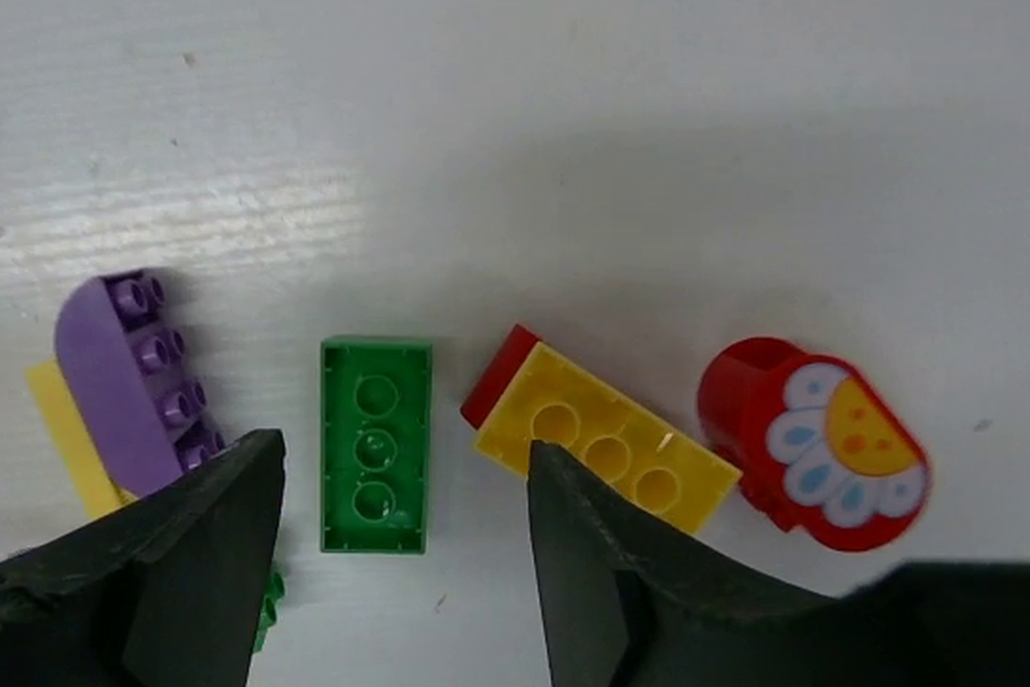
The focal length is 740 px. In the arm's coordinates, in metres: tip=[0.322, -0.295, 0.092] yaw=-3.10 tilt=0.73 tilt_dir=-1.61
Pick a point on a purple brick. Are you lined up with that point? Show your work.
Purple brick: pixel (138, 401)
Spot straight below the gripper: (394, 392)
Error right in the picture ≈ -0.067 m
Error up in the picture ≈ 0.003 m
Picture right, in the arm's axes = (cos(yaw), sin(yaw)) = (cos(-3.10), sin(-3.10)) = (-0.999, -0.042)
Picture up, in the arm's axes = (-sin(yaw), cos(yaw)) = (0.042, -0.999)
Move = error right × picture right + error up × picture up = -0.067 × (-0.999, -0.042) + 0.003 × (0.042, -0.999) = (0.067, 0.000) m
Goal = tip + move = (0.322, -0.295) + (0.067, 0.000) = (0.389, -0.295) m
Distance to move = √(0.067² + 0.000²) = 0.067 m
Lined up (within 0.02 m)? 0.067 ≥ 0.02, so no
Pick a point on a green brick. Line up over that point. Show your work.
Green brick: pixel (374, 378)
Spot straight below the gripper: (394, 392)
Error right in the picture ≈ -0.006 m
Error up in the picture ≈ 0.004 m
Picture right, in the arm's axes = (cos(yaw), sin(yaw)) = (cos(-3.10), sin(-3.10)) = (-0.999, -0.042)
Picture up, in the arm's axes = (-sin(yaw), cos(yaw)) = (0.042, -0.999)
Move = error right × picture right + error up × picture up = -0.006 × (-0.999, -0.042) + 0.004 × (0.042, -0.999) = (0.006, -0.004) m
Goal = tip + move = (0.322, -0.295) + (0.006, -0.004) = (0.328, -0.299) m
Distance to move = √(0.006² + (-0.004)²) = 0.007 m
Lined up before moving (within 0.02 m)? 0.007 < 0.02, so yes
